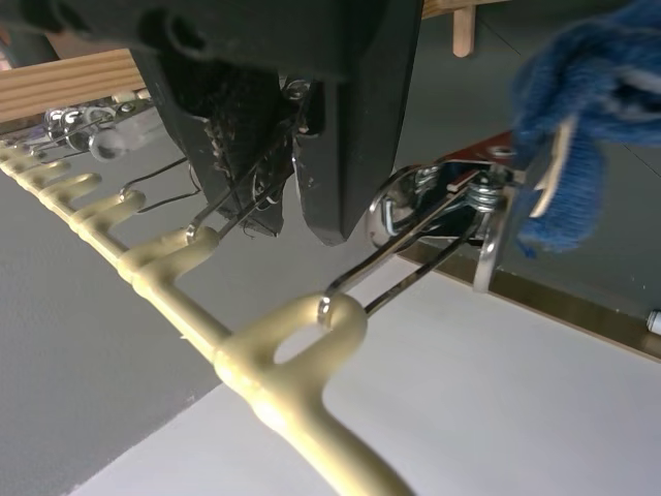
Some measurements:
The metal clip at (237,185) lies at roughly 7.7 cm from the camera.
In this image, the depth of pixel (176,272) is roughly 9.4 cm.
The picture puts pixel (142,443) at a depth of 85.1 cm.
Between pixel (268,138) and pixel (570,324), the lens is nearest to pixel (268,138).
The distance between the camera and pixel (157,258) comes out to 9.7 cm.
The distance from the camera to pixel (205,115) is 6.4 cm.
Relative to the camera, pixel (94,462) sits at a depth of 74.8 cm.
